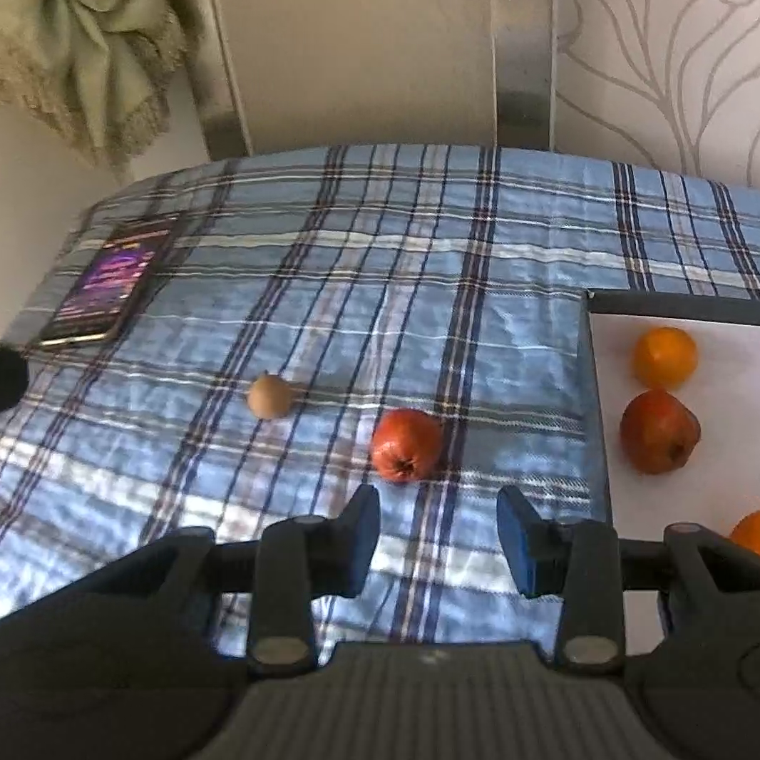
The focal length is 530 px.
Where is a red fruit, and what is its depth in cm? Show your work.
Position in the image: (406, 436)
Edges: (397, 482), (415, 410)
Size in pixels = √((415 − 397)² + (482 − 410)²) = 74 px
Physical size ≈ 3.2 cm
Depth = focal length × physical size ÷ size in pixels = 530 × 3.2 ÷ 74 = 22.9 cm
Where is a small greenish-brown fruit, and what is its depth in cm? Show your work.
Position in the image: (271, 398)
Edges: (250, 388), (290, 408)
Size in pixels = √((290 − 250)² + (408 − 388)²) = 45 px
Physical size ≈ 2.3 cm
Depth = focal length × physical size ÷ size in pixels = 530 × 2.3 ÷ 45 = 27.1 cm
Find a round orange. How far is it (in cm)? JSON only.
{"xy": [664, 356], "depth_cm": 24.3}
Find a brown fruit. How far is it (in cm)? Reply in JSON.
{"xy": [660, 433], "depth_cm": 20.7}
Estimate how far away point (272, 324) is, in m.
0.314
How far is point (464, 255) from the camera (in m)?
0.352
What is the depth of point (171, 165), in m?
0.555
